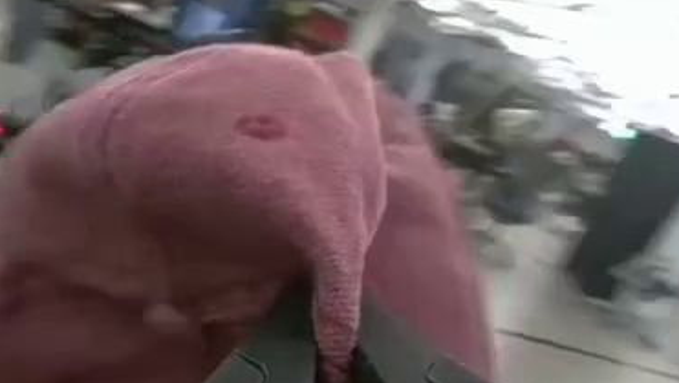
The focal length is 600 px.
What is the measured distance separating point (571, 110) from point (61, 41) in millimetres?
3866

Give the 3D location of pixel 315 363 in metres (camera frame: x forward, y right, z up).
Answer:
(0.076, -0.003, -0.022)

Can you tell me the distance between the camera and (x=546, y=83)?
501.8 cm

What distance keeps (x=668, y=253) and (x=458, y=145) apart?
1.777 m

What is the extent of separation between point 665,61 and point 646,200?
3.465ft

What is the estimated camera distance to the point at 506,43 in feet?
16.387

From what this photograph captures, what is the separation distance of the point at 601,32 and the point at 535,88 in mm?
610

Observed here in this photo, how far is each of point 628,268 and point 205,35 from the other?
467.6 cm

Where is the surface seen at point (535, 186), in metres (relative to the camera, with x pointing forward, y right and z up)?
(5.219, 1.611, 0.044)

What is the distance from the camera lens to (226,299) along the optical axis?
0.114m

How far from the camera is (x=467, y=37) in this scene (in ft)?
16.502

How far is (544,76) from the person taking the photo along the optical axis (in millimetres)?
5002

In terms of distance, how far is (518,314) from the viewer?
14.598ft

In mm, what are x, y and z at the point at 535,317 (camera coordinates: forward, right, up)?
(4527, 1403, -920)

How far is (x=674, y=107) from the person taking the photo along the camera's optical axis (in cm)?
479.3

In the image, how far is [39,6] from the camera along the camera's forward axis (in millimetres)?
3235

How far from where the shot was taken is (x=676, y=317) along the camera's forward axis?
4937mm
